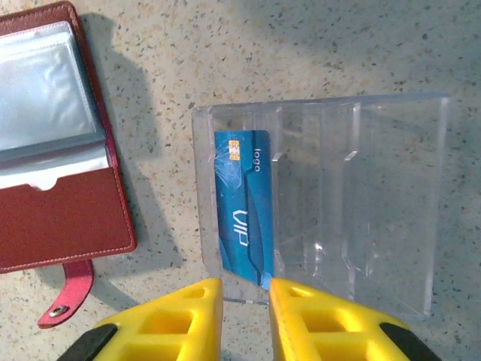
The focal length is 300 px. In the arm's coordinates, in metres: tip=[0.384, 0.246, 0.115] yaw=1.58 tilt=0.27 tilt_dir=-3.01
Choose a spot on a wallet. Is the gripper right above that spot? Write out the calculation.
Wallet: pixel (68, 218)
Where the gripper would land: (249, 226)
Offset right in the image ~ -0.122 m
Offset up in the image ~ -0.007 m, ignoring height (the point only appears above the landing spot because of the viewpoint)
Image right, in the arm's axes = (cos(yaw), sin(yaw)) = (cos(1.58), sin(1.58)) = (-0.009, 1.000)
Image up, in the arm's axes = (-sin(yaw), cos(yaw)) = (-1.000, -0.009)
Move = offset right * image right + offset up * image up = -0.122 * (-0.009, 1.000) + (-0.007) * (-1.000, -0.009) = (0.008, -0.122) m
Goal = tip + move = (0.384, 0.246) + (0.008, -0.122) = (0.392, 0.124) m
Distance to move = sqrt(0.008**2 + (-0.122)**2) = 0.122 m
Lined up (within 0.02 m)? 0.122 >= 0.02, so no
